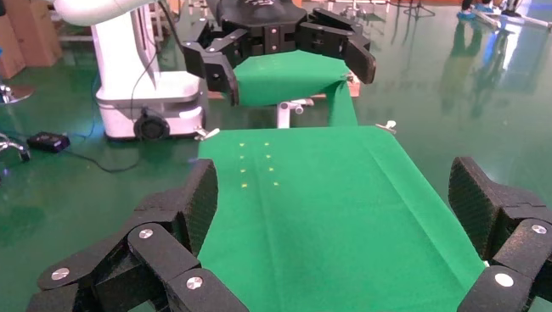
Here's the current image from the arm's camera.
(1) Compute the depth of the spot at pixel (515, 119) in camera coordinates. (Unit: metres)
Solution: 2.23 meters
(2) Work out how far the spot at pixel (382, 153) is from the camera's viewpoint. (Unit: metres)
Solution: 0.98 meters
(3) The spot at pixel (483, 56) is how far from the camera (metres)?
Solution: 3.14 meters
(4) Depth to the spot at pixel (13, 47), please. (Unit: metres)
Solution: 2.75 meters
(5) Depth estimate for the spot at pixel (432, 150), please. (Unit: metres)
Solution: 1.99 meters
